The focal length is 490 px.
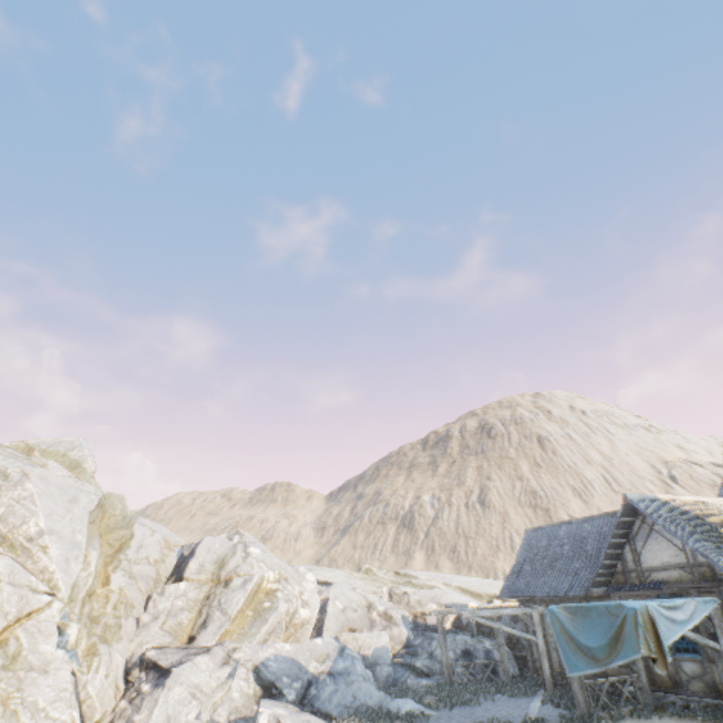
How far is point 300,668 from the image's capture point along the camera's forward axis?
17865 millimetres

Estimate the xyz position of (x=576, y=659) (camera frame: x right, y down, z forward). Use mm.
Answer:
(6234, 8830, 14215)

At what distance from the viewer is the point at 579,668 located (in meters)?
14.1

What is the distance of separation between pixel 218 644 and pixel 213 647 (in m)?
0.25

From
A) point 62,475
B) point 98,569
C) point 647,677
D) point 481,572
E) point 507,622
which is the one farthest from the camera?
point 481,572

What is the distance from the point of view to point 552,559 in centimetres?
2145

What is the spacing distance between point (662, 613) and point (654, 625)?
0.58 m

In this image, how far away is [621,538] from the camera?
57.6ft

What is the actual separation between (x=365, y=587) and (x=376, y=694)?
61.6ft

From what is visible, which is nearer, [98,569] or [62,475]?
[98,569]

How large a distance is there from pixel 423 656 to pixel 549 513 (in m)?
62.5

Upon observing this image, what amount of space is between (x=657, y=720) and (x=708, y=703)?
1.61 metres

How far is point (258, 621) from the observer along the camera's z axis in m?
20.0

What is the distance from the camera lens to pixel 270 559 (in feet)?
80.7

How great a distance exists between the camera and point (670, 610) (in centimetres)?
1348

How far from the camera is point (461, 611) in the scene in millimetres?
18642

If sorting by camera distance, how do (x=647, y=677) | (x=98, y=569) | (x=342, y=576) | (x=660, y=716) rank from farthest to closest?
(x=342, y=576) → (x=98, y=569) → (x=647, y=677) → (x=660, y=716)

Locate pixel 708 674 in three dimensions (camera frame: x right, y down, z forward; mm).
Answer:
(10115, 9323, 14529)

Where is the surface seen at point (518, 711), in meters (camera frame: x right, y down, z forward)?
(5.07, 11.56, 15.60)

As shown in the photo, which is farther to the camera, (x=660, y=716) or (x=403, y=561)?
(x=403, y=561)

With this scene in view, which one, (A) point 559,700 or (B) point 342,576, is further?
(B) point 342,576

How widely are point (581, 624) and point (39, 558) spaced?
19.1 m

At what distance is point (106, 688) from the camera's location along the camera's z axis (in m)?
15.7
